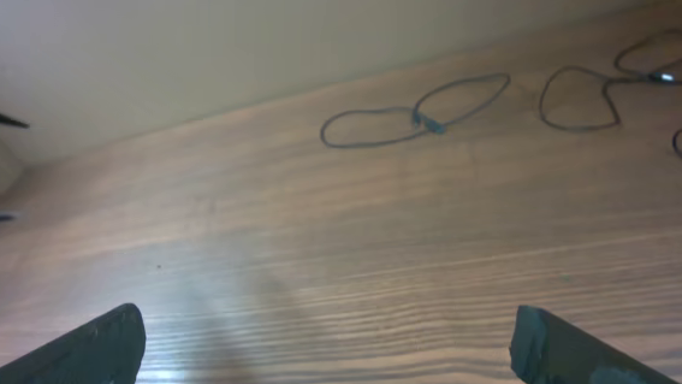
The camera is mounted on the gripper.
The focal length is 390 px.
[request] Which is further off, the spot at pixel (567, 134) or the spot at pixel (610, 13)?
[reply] the spot at pixel (610, 13)
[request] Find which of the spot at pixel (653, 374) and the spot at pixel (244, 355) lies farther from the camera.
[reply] the spot at pixel (244, 355)
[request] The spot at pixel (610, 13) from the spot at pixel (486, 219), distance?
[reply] approx. 564 mm
